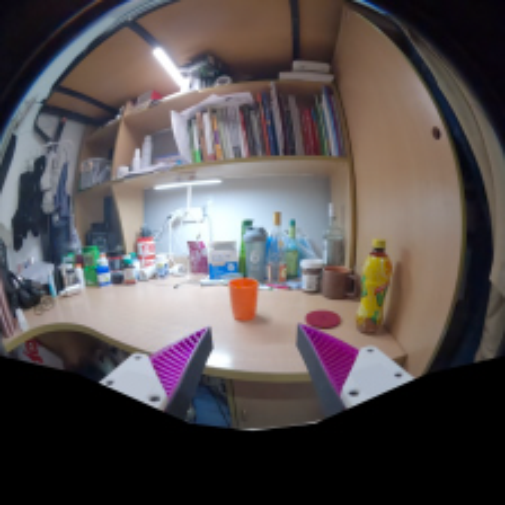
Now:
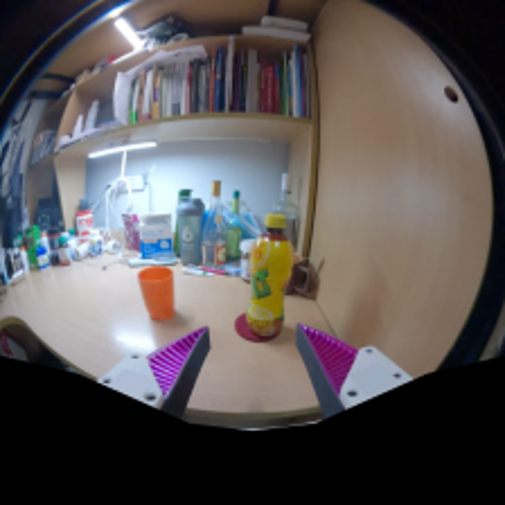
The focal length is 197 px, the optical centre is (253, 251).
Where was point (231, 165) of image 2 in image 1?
[281, 198]
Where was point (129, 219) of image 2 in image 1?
[196, 246]
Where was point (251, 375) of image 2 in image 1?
hidden
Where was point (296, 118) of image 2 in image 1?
[335, 157]
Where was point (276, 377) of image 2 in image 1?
hidden
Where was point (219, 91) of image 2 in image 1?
[272, 136]
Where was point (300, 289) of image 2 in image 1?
[351, 294]
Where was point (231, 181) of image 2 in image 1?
[283, 212]
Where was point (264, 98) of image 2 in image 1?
[307, 140]
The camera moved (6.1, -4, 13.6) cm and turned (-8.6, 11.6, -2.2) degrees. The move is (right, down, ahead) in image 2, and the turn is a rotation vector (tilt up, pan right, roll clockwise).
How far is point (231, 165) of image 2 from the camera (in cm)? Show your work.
Match in image 1: (281, 198)
Lens distortion: too large to triangulate
Depth: about 80.9 cm
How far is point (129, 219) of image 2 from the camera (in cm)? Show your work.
Match in image 1: (196, 246)
Lens distortion: too large to triangulate
Depth: about 65.2 cm
